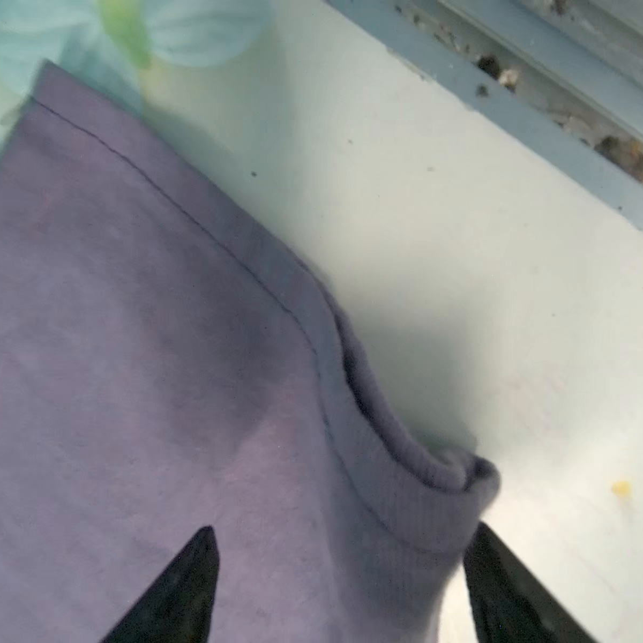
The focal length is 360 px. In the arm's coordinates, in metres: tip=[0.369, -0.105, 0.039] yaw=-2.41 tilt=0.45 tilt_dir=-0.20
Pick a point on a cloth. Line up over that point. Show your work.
Cloth: at (137, 391)
Where the gripper would land: (356, 486)
Error right in the picture ≈ -0.078 m
Error up in the picture ≈ 0.026 m
Picture right, in the arm's axes = (cos(yaw), sin(yaw)) = (cos(-2.41), sin(-2.41)) = (-0.744, -0.668)
Picture up, in the arm's axes = (-sin(yaw), cos(yaw)) = (0.668, -0.744)
Move = error right × picture right + error up × picture up = -0.078 × (-0.744, -0.668) + 0.026 × (0.668, -0.744) = (0.075, 0.033) m
New position = tip + move = (0.369, -0.105) + (0.075, 0.033) = (0.444, -0.072) m
Distance to move = √(0.075² + 0.033²) = 0.082 m
Already lined up (within 0.02 m)? 0.082 ≥ 0.02, so no
